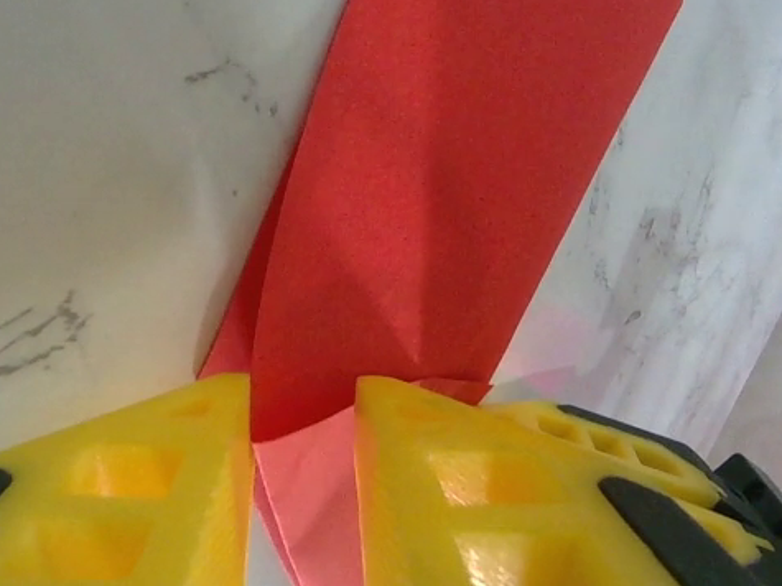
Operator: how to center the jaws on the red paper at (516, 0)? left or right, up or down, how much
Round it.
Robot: 4 cm to the right, then 5 cm up
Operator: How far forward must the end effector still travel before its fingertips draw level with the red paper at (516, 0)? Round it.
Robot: approx. 5 cm
